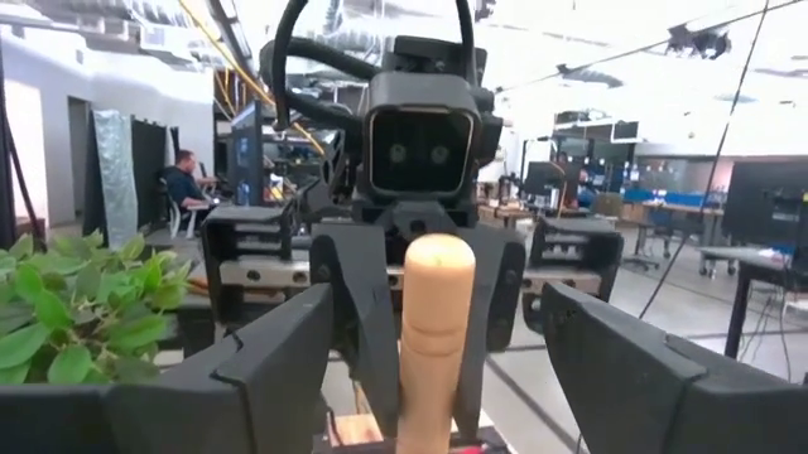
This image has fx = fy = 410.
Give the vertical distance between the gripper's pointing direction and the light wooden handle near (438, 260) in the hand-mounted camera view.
up: 16 mm
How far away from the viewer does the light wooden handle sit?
around 95 mm
